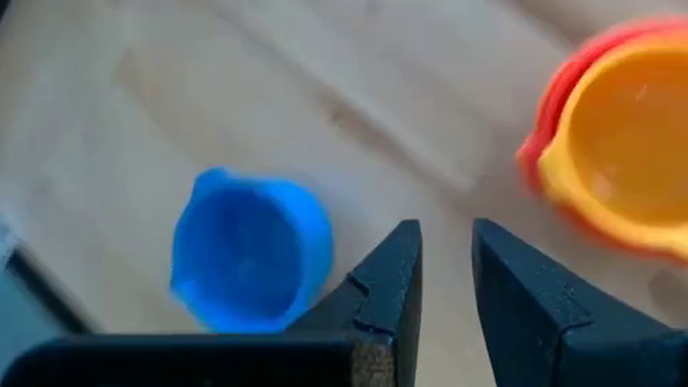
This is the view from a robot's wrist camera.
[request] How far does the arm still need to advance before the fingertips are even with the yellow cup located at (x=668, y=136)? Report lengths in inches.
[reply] 2.7 in
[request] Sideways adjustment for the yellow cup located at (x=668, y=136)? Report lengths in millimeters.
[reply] right 88 mm
